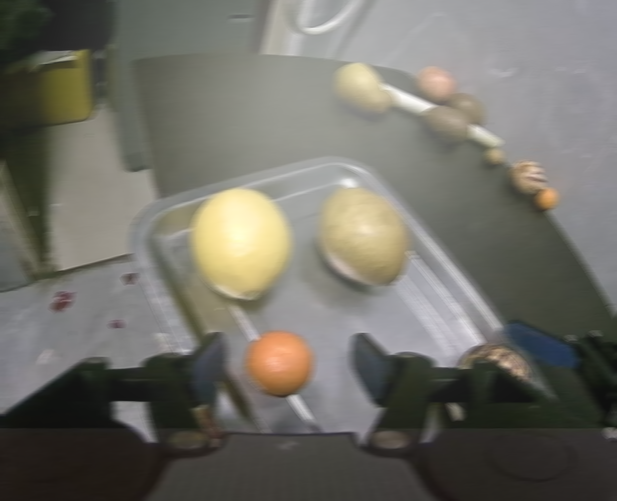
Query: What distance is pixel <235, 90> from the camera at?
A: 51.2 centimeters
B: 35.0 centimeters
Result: B: 35.0 centimeters
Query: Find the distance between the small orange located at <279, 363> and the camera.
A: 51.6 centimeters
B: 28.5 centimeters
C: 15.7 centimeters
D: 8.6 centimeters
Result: C: 15.7 centimeters
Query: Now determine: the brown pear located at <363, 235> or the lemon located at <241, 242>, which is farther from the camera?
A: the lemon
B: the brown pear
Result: B: the brown pear
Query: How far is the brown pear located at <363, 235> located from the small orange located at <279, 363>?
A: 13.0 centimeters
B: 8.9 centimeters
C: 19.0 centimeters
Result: B: 8.9 centimeters
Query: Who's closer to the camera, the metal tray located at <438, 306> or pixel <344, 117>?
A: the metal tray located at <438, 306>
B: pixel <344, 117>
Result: A: the metal tray located at <438, 306>
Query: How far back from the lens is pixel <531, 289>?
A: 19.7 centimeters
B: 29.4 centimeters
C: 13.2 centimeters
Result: B: 29.4 centimeters
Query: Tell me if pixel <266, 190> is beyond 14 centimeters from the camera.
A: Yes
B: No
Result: A: Yes
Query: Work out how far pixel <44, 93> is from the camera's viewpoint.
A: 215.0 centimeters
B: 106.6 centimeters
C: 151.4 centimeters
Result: B: 106.6 centimeters
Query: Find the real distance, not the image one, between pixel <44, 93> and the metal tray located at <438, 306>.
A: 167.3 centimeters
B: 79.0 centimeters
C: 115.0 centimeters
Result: A: 167.3 centimeters
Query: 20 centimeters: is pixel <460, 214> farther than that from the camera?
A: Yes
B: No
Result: A: Yes
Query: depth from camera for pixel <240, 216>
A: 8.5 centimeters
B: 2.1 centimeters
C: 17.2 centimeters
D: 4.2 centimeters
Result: C: 17.2 centimeters
